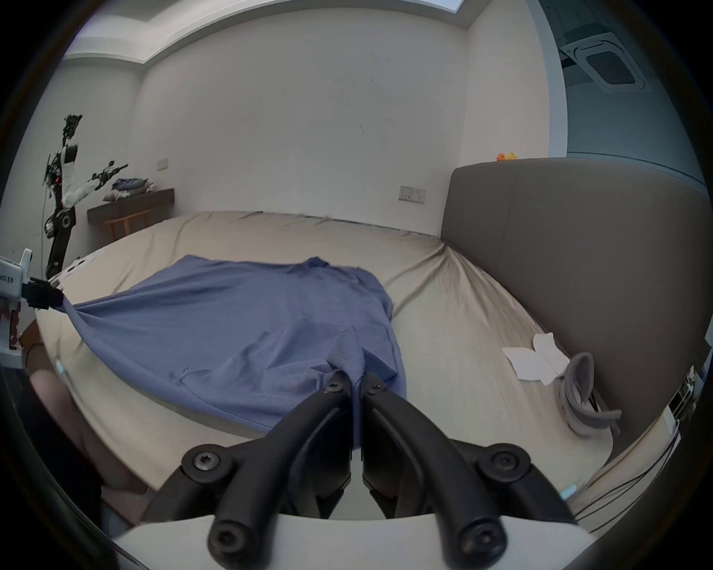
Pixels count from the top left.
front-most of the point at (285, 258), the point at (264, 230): The point at (285, 258).
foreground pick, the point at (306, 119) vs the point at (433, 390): The point at (433, 390).
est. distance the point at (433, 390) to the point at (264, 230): 39.1 inches.
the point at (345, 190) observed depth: 51.9 inches.
